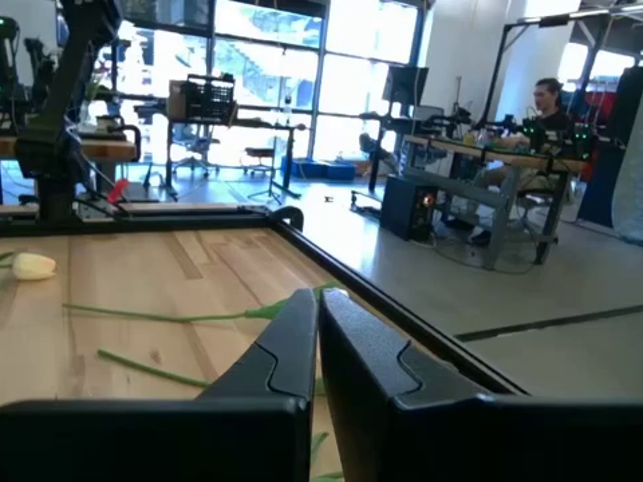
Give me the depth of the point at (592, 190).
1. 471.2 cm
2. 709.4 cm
1
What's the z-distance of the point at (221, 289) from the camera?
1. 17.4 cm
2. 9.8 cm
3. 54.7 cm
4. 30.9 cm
3
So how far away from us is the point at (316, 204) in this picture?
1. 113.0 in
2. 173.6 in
2
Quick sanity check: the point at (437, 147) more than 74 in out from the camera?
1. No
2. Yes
2
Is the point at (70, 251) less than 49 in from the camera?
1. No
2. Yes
2
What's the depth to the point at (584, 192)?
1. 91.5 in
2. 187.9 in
2
